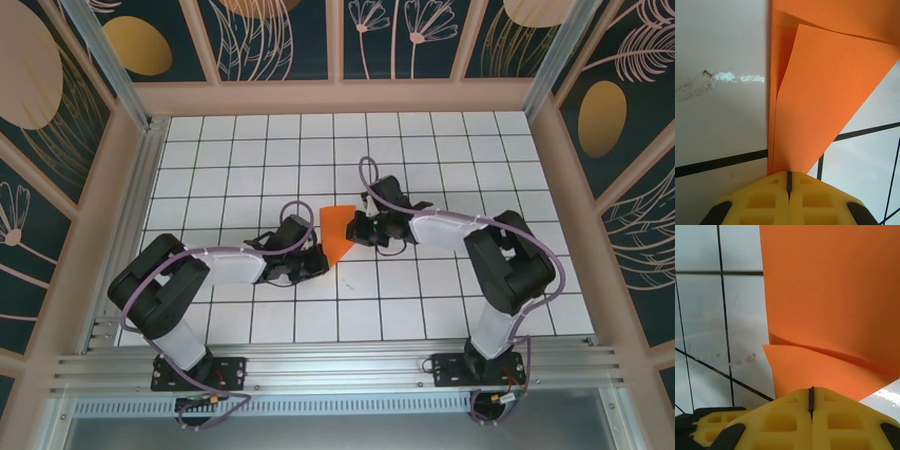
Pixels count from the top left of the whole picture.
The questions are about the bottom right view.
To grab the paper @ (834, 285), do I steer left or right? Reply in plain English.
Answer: Relative to the gripper, the paper @ (834, 285) is on the right.
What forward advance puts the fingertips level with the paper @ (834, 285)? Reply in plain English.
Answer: The approach-axis offset between the TCP and the paper @ (834, 285) is 0.047 metres.
